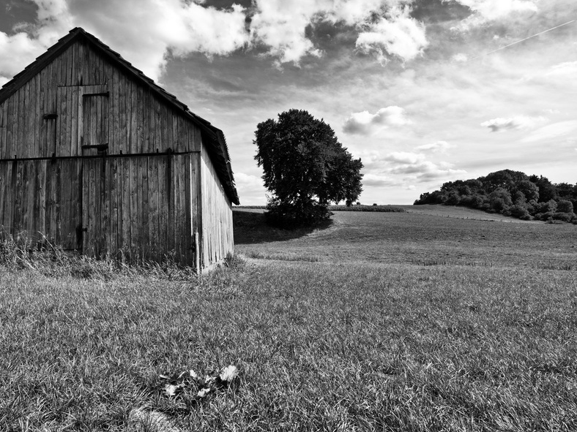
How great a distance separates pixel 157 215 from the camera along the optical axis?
9525mm

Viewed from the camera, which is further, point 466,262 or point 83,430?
point 466,262

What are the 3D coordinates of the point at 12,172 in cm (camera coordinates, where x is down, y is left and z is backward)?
(-127, 816, -960)

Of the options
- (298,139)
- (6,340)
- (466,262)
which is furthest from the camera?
(298,139)

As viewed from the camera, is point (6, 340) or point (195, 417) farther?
point (6, 340)

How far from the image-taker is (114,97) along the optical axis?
31.8ft

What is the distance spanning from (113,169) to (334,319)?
7.72 m

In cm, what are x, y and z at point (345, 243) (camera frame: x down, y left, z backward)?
(254, -521, -3309)

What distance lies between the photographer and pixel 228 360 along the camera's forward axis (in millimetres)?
3354

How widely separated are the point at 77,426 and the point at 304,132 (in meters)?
40.2

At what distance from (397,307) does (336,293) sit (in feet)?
4.85

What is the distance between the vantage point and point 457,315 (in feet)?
19.2

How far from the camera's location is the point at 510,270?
15221mm

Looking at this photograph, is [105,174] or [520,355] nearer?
[520,355]

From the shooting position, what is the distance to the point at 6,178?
9.57 metres

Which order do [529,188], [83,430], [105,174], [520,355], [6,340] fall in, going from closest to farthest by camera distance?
[83,430] < [6,340] < [520,355] < [105,174] < [529,188]

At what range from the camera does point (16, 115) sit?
31.6ft

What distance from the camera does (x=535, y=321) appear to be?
5.65m

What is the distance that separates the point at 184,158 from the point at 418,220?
136ft

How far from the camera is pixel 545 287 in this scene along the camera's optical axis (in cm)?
946

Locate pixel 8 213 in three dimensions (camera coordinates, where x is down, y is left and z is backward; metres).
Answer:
(-0.08, 8.23, -9.52)

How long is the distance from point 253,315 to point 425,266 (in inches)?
570

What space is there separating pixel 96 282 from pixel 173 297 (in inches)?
80.9
